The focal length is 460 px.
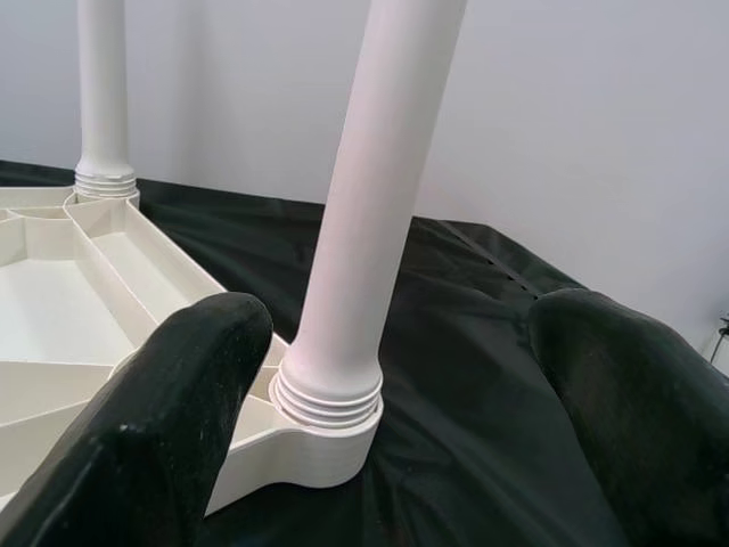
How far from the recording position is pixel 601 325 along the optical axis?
78 millimetres

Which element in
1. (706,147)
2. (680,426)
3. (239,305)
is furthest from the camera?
(706,147)

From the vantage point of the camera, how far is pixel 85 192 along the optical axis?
0.422 metres

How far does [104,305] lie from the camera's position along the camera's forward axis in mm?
312

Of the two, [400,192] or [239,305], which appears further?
[400,192]

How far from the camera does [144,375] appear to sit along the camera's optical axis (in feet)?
0.204

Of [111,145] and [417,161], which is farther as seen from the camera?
[111,145]

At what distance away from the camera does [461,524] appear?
21.3 centimetres

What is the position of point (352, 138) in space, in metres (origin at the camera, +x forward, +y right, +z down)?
(0.178, -0.004, -0.050)

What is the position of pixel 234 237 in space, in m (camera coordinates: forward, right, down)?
(0.491, -0.138, -0.030)

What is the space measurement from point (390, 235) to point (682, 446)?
0.134 metres

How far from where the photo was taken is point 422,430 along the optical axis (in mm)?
267

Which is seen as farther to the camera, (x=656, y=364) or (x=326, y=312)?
(x=326, y=312)

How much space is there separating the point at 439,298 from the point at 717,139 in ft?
2.294

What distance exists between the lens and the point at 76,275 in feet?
1.134

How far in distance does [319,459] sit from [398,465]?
5.6cm

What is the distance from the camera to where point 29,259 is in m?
0.355

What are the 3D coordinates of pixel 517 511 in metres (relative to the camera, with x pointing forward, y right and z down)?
(0.226, 0.077, 0.122)

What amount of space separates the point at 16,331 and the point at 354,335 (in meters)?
0.220

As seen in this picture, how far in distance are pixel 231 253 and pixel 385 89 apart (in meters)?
0.319

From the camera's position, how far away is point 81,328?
0.288 metres

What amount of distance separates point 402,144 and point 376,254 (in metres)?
0.045

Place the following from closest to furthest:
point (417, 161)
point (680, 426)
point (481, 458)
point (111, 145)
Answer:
point (680, 426)
point (417, 161)
point (481, 458)
point (111, 145)
